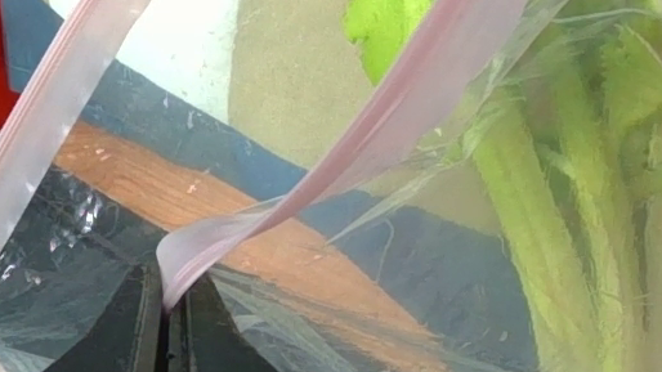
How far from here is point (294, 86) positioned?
31.0 centimetres

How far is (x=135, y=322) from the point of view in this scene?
110 mm

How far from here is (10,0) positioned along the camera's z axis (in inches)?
18.28

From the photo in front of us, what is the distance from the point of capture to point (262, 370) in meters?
0.096

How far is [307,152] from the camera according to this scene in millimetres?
317

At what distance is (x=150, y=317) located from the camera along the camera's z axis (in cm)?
11.4

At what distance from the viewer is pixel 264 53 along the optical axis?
0.310 metres
